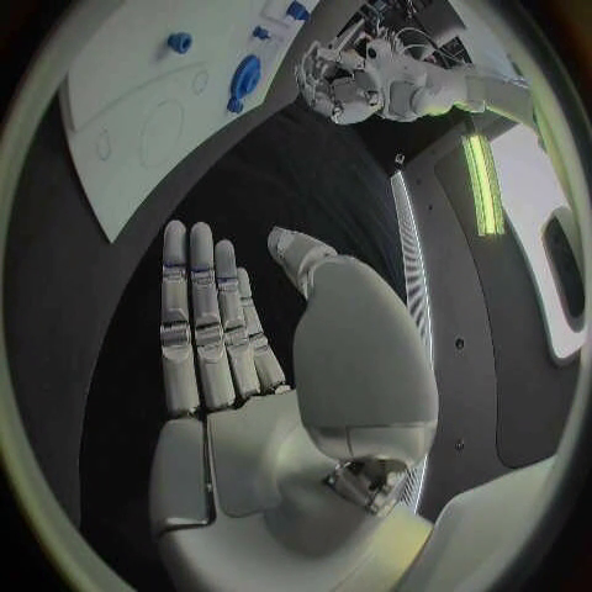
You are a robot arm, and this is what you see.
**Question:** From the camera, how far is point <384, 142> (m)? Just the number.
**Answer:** 1.96

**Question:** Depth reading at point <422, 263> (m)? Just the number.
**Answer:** 1.58

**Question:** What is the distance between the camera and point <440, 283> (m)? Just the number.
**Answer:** 1.32

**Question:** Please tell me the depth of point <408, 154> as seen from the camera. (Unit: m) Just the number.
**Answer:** 1.94

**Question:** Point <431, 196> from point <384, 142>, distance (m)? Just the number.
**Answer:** 1.03

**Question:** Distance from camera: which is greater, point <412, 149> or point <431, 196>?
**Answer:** point <412, 149>

